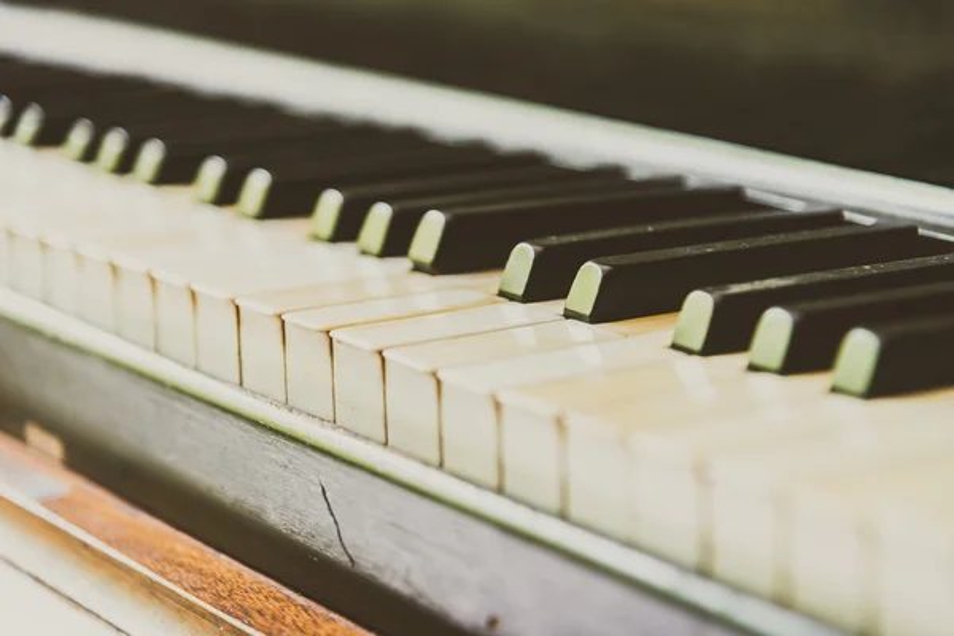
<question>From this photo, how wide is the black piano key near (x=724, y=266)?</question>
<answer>Approximately 0.8 cm.</answer>
